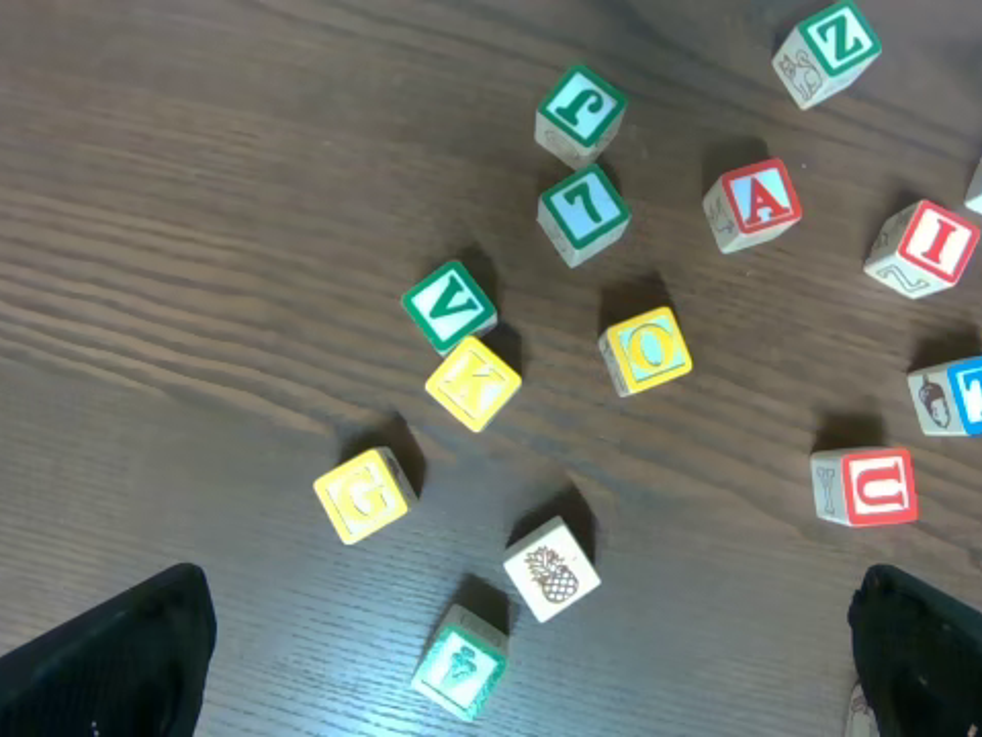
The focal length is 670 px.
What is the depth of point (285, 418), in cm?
30.6
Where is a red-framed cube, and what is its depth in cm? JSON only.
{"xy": [751, 201], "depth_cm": 28.9}
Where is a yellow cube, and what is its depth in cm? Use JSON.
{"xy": [473, 381], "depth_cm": 27.9}
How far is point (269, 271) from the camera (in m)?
0.313
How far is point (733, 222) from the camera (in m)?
0.291
